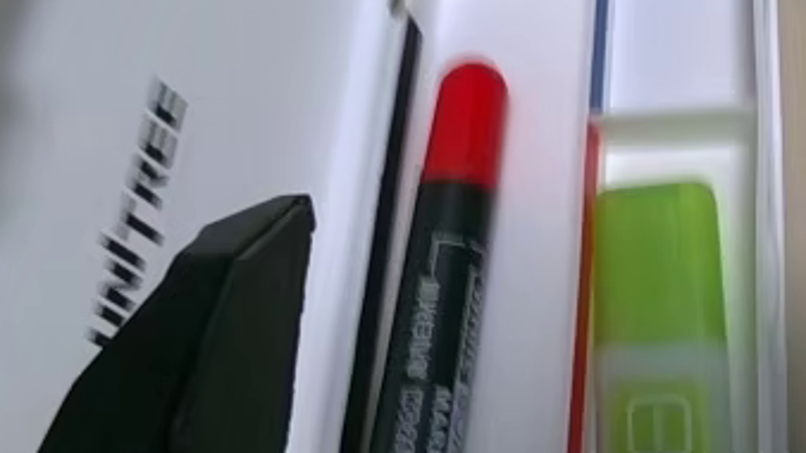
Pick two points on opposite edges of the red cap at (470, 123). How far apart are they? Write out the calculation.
Physical size ≈ 1.5 cm
Edge pixels: (435, 118), (501, 128)
Apparent size = √((501 − 435)² + (128 − 118)²) = 67 px
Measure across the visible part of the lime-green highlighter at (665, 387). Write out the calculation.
Physical size ≈ 2.5 cm
Edge pixels: (598, 390), (729, 385)
Apparent size = √((729 − 598)² + (390 − 385)²) = 131 px
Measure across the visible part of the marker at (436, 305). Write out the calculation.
Physical size ≈ 1.7 cm
Edge pixels: (397, 300), (479, 312)
Apparent size = √((479 − 397)² + (312 − 300)²) = 83 px
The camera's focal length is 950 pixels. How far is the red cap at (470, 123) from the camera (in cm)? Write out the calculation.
Depth = focal length × physical size ÷ apparent size = 950 × 1.5 ÷ 67 = 21.3 cm
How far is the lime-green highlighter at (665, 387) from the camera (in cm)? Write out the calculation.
Depth = focal length × physical size ÷ apparent size = 950 × 2.5 ÷ 131 = 18.1 cm
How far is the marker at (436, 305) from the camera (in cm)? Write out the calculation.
Depth = focal length × physical size ÷ apparent size = 950 × 1.7 ÷ 83 = 19.5 cm
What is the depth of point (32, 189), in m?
0.163
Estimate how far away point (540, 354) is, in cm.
19.6
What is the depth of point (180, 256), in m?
0.101
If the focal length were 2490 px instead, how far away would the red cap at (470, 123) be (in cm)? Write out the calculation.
Depth = focal length × physical size ÷ apparent size = 2490 × 1.5 ÷ 67 = 55.7 cm
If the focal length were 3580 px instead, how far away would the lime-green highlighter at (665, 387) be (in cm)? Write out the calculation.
Depth = focal length × physical size ÷ apparent size = 3580 × 2.5 ÷ 131 = 68.3 cm
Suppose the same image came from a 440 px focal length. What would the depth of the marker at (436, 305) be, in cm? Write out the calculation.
Depth = focal length × physical size ÷ apparent size = 440 × 1.7 ÷ 83 = 9.0 cm
